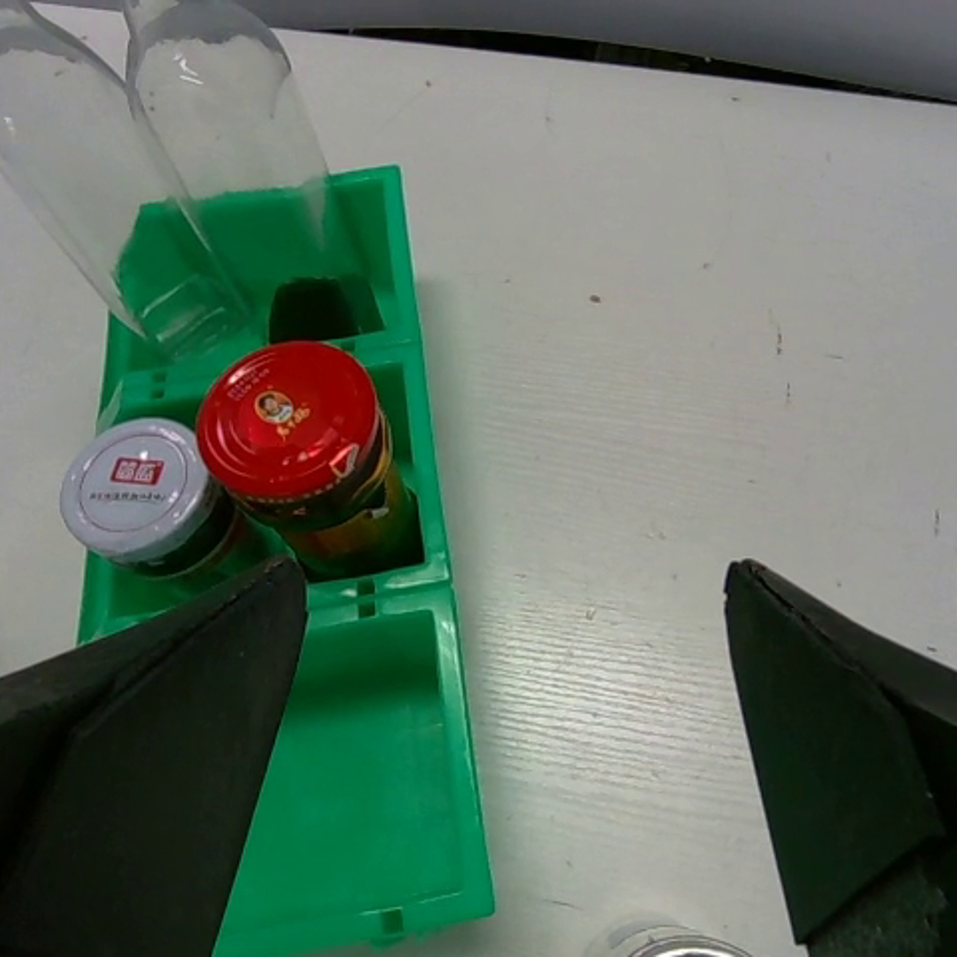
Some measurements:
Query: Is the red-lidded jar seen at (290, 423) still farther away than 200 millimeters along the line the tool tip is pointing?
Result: No.
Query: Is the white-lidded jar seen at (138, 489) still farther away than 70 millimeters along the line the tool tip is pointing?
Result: Yes.
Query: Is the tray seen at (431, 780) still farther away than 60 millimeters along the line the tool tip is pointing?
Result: No.
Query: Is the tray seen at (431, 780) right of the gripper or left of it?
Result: left
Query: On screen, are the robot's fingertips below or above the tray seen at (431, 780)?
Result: In the photo, the robot's fingertips are above the tray seen at (431, 780).
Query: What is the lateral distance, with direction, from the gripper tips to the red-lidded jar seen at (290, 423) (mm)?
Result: It's 86 millimeters left.
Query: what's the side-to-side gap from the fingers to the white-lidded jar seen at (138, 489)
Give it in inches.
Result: Close to 6.3 inches left.
